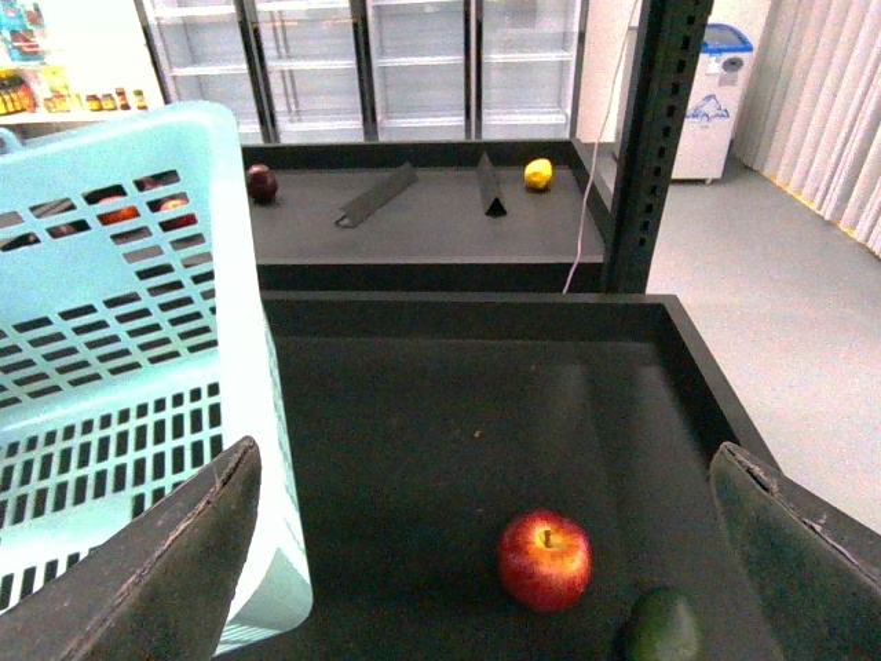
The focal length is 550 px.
- the red apple lateral offset from jaws (cm; positive means right): 7.9
- the dark green fruit lateral position vs fingertips (cm; positive means right): 16.7
- hand-cam up/down offset from the gripper's centerline to the dark green fruit (cm; positive means up): -34.2
- fingertip advance needed to reach the dark green fruit (cm): 18.0
- the red apple forward separation from the fingertips along the approach axis (cm): 23.3
